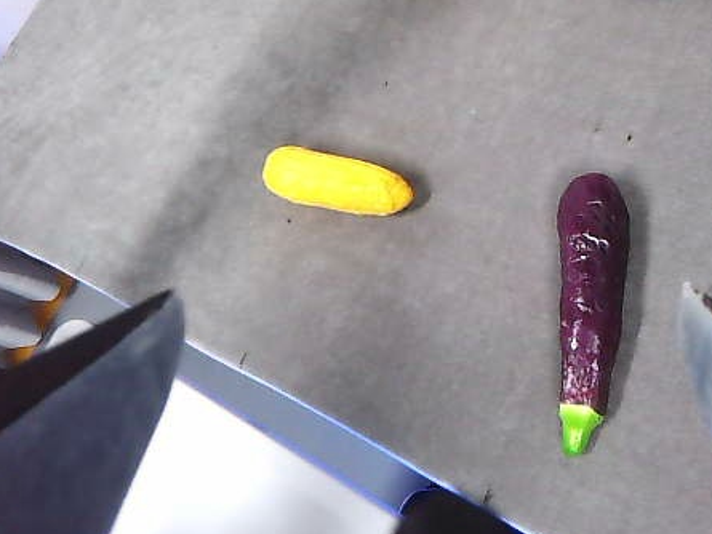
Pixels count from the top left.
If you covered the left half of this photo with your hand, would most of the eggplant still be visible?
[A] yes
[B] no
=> [A]
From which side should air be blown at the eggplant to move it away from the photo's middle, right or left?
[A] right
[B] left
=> [B]
